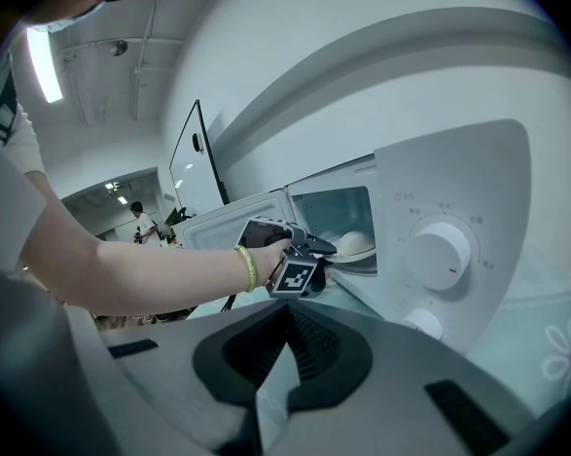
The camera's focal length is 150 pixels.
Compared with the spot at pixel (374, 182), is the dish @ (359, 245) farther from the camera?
yes
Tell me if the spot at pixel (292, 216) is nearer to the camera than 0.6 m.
yes
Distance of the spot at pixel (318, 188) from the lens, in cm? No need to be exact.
Maybe 26 cm.
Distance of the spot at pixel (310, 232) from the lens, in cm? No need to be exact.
46 cm, roughly.
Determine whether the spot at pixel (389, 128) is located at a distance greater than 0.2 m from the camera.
yes
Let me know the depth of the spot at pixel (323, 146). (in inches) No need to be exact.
Its depth is about 25 in.
